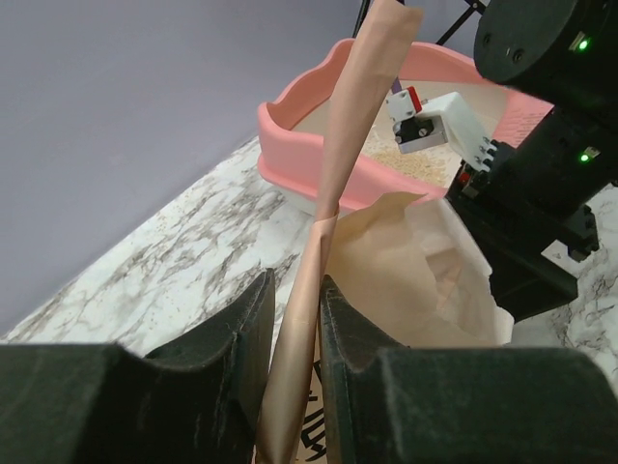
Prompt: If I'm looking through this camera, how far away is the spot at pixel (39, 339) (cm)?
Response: 55.7 centimetres

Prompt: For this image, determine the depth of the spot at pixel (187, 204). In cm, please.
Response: 68.7 centimetres

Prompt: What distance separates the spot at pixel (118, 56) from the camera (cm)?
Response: 58.5 centimetres

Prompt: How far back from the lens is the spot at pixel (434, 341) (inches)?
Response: 6.7 inches

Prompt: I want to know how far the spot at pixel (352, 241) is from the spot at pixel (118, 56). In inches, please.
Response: 23.7 inches

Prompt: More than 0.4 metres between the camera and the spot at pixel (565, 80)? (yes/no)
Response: no

